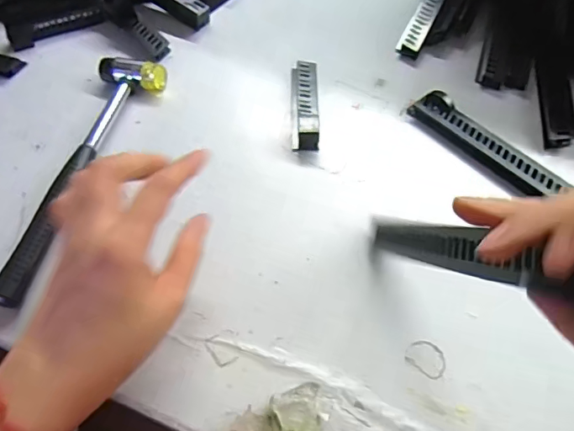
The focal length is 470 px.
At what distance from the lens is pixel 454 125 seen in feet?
1.282

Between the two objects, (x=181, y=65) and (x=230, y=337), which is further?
(x=181, y=65)

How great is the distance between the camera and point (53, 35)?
0.477 metres

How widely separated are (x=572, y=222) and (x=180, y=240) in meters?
0.210

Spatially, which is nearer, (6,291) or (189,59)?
(6,291)

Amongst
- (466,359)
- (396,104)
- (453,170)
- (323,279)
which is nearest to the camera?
(466,359)

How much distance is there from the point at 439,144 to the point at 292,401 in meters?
0.236

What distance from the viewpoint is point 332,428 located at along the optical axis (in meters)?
0.283

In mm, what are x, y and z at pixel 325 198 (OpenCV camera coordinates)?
(30, -14, 368)

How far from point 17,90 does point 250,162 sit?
0.800 feet

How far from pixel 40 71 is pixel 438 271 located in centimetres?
40.9

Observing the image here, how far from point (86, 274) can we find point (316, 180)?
0.191 metres

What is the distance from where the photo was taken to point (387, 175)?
38.0 centimetres

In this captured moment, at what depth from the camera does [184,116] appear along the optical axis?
0.425 m

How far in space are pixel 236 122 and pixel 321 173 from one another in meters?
0.097

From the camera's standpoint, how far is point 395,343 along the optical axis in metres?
0.311

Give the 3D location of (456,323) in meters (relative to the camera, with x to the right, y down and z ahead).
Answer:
(0.113, 0.072, 0.314)

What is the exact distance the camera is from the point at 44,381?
25.0 cm

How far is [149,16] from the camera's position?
47.0 cm

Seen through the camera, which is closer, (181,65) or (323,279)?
(323,279)

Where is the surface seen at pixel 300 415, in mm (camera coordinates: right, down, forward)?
(8, 120, 285)

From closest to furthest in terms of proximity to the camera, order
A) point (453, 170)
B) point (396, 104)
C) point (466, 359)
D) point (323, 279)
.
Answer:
point (466, 359) < point (323, 279) < point (453, 170) < point (396, 104)

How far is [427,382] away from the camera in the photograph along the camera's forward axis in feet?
0.970
